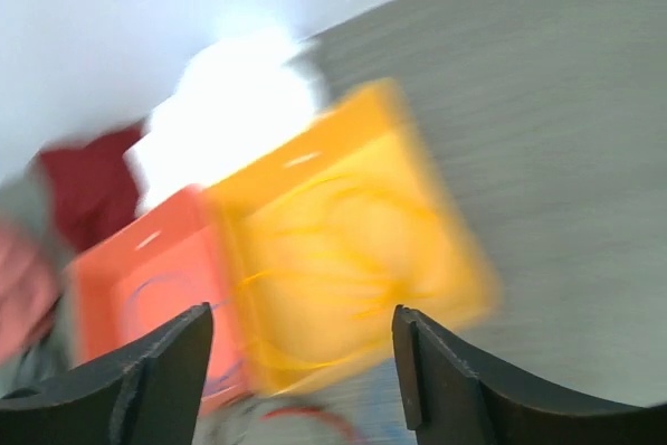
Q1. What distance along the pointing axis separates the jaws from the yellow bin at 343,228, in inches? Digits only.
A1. 8.0

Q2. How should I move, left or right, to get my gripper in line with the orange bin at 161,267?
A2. left

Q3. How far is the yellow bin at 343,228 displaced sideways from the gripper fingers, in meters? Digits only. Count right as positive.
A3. 0.032

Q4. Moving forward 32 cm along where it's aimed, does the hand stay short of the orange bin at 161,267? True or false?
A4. false

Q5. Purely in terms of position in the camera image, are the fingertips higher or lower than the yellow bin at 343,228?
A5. lower

